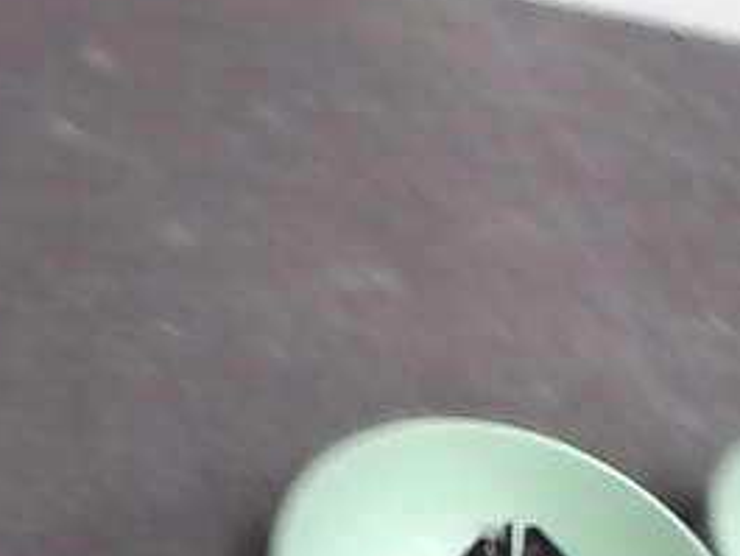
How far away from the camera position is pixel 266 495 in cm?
41.8

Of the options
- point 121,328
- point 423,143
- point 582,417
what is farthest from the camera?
point 423,143

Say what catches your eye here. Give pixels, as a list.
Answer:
- pale green bowl [437, 554]

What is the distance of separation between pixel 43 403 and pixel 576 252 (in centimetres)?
27.8

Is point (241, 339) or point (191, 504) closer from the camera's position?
point (191, 504)

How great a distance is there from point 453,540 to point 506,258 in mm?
205

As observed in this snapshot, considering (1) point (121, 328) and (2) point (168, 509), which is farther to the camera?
(1) point (121, 328)

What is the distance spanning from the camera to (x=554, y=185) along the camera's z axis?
0.651 meters

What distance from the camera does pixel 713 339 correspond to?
0.578m

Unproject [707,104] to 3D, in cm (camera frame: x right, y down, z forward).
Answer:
(21.9, -11.3, 81.0)

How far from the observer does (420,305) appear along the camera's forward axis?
530 millimetres

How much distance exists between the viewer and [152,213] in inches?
20.82

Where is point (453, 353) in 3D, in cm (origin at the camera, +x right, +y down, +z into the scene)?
(3.4, 3.1, 51.1)

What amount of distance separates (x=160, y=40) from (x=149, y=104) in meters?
0.068

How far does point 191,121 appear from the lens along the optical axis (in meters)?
0.596

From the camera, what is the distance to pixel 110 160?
55.0 centimetres

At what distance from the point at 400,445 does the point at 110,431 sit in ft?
0.319

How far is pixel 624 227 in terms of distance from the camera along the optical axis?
638 millimetres
